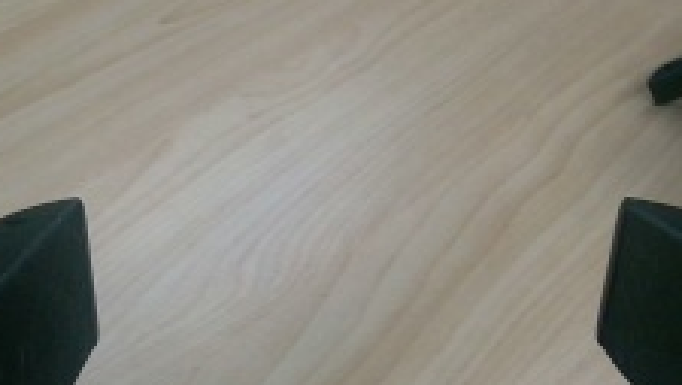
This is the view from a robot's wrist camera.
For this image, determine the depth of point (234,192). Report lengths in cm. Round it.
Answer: 30 cm
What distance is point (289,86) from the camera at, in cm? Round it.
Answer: 33 cm
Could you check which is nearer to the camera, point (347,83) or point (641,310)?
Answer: point (641,310)
